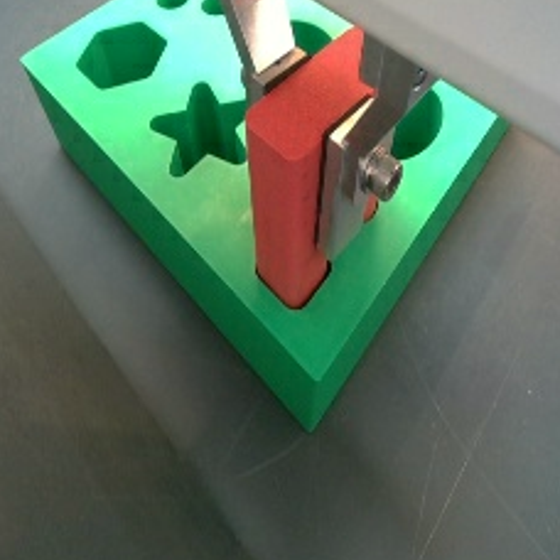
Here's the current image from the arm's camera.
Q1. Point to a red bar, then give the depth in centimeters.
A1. x=291, y=200, 12.1 centimetres

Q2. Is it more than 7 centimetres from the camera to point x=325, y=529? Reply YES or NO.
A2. YES

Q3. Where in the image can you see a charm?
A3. not found

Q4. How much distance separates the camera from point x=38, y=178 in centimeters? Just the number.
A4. 25.9

